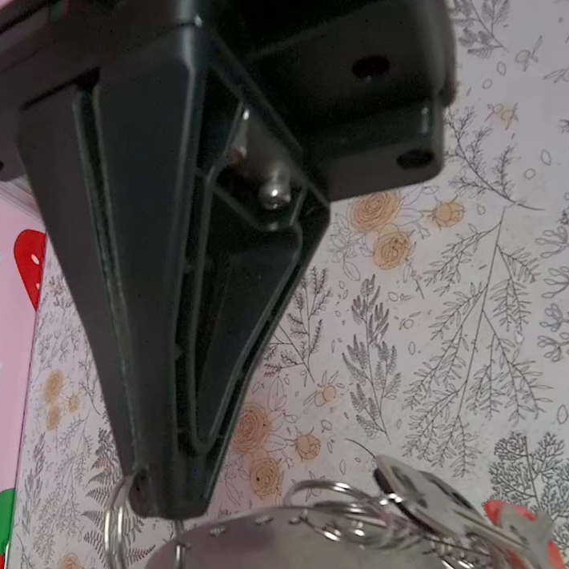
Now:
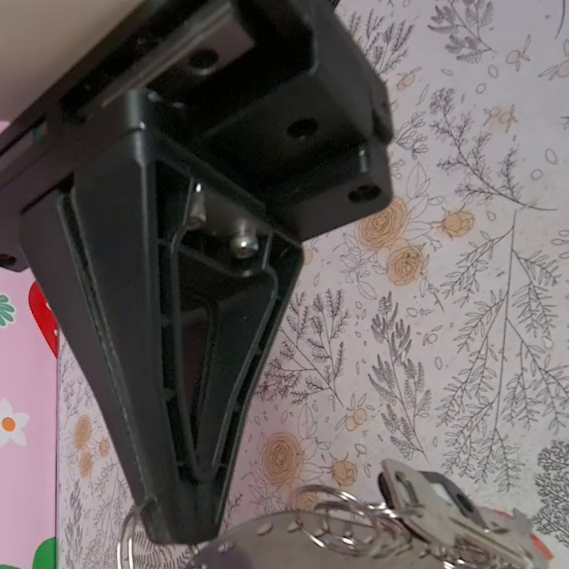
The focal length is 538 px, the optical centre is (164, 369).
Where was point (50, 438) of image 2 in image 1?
[19, 390]
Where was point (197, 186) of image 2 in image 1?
moved
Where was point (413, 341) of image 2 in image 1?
[390, 324]
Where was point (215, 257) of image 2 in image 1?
moved
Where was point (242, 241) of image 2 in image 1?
moved
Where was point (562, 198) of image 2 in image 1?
[551, 199]
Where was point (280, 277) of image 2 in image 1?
moved
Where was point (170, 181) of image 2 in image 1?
moved
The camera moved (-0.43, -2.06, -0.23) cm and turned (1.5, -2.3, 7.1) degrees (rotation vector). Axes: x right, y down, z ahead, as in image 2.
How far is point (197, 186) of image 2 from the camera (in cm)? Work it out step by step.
In image 1: it moved, so can't triangulate
Estimated depth ≈ 11.5 cm
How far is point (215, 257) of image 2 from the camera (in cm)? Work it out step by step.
In image 1: it moved, so can't triangulate
Estimated depth ≈ 13.4 cm
